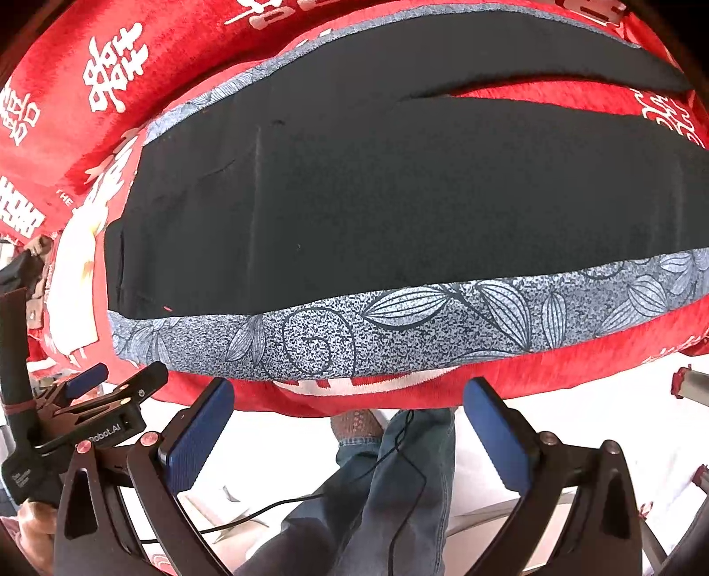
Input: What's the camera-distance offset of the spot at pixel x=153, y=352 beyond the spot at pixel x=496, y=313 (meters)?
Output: ~0.079 m
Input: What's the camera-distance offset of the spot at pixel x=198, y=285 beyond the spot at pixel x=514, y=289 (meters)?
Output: ~0.075 m
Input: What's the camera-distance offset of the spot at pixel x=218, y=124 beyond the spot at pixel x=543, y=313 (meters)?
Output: ~0.090 m
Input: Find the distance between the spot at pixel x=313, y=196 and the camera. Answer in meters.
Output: ~0.146 m
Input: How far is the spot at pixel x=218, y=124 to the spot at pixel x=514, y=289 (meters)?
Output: ~0.268 m
